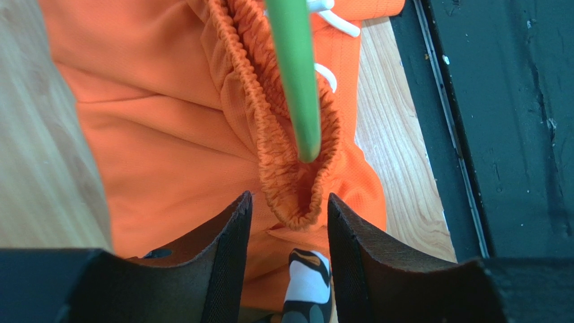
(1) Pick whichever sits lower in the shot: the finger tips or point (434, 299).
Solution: point (434, 299)
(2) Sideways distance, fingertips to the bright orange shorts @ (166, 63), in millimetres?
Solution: 81 millimetres to the left
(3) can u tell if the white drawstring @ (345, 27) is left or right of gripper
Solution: right
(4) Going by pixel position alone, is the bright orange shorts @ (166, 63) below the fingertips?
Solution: no
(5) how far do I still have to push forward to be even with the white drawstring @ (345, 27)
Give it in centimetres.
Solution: 11.9 centimetres
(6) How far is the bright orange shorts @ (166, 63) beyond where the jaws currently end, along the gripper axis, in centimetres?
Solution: 9.0 centimetres
